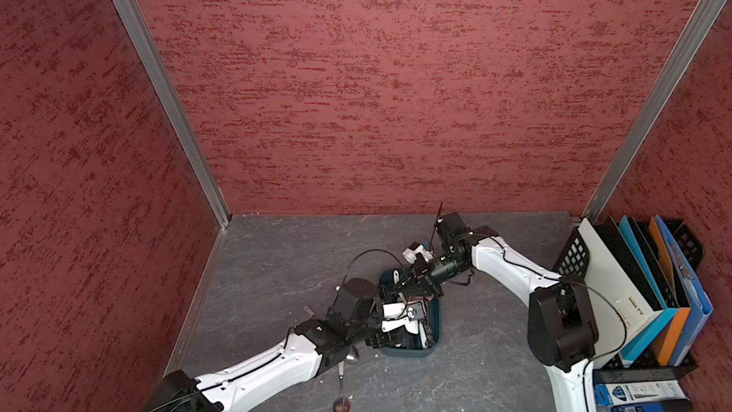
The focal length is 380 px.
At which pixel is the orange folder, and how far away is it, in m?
(666, 353), 0.810 m
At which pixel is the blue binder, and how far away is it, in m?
(702, 307), 0.693 m
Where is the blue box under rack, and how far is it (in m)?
(631, 403), 0.845 m
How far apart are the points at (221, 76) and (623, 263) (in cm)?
97.7
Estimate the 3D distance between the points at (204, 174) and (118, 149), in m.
0.32
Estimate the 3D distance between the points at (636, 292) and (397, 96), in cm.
67.8
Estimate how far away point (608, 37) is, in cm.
84.3
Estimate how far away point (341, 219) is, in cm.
123.2
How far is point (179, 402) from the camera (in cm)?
47.4
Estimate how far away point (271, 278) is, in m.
1.08
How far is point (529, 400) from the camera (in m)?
0.88
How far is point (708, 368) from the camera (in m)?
0.81
